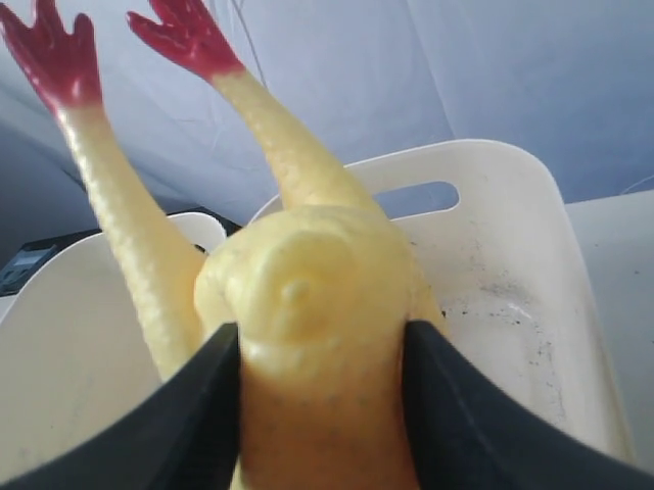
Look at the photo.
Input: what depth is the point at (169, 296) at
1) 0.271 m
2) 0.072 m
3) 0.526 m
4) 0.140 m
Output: 4
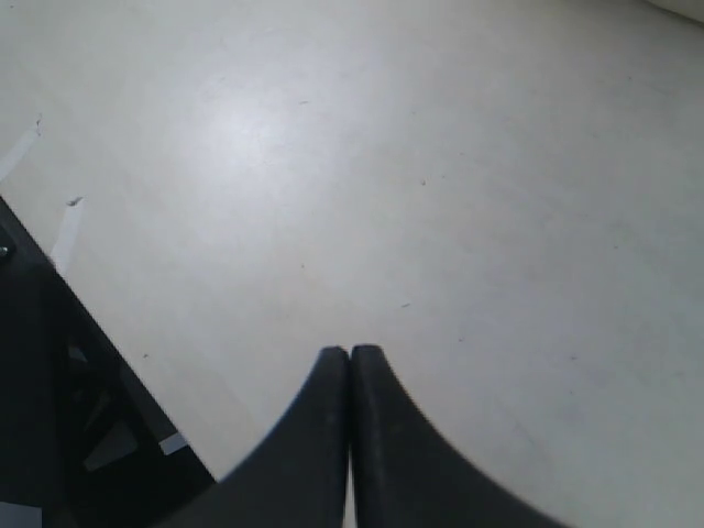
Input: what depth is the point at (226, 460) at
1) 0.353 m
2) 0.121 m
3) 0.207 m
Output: 1
